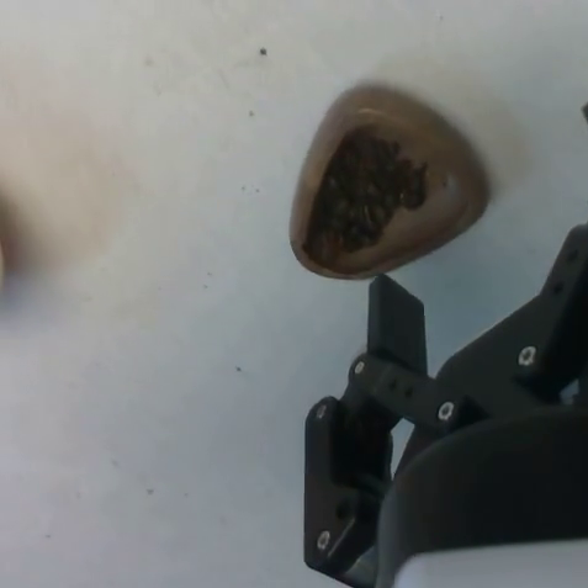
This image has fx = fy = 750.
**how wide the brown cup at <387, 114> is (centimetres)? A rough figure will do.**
I'd say 8 cm.

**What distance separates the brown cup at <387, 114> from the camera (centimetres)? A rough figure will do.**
30 cm or so.

